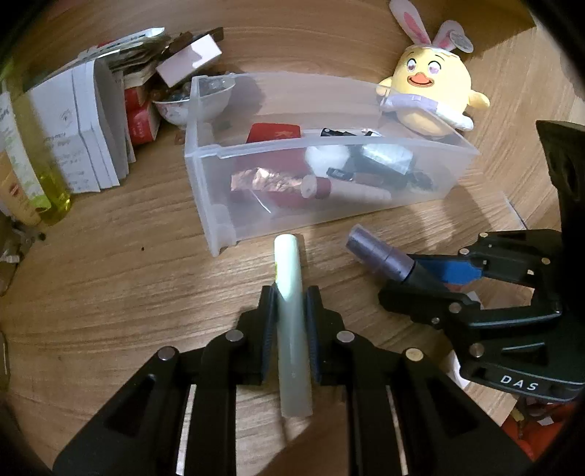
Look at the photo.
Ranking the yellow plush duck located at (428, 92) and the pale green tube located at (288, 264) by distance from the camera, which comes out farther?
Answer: the yellow plush duck
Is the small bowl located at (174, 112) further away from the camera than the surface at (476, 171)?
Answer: no
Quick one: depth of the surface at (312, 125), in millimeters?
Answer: 263 millimeters
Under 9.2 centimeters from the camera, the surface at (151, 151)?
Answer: no
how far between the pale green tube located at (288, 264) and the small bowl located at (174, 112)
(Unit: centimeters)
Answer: 21.3 centimeters
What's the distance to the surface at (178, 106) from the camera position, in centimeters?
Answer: 19.0 centimeters
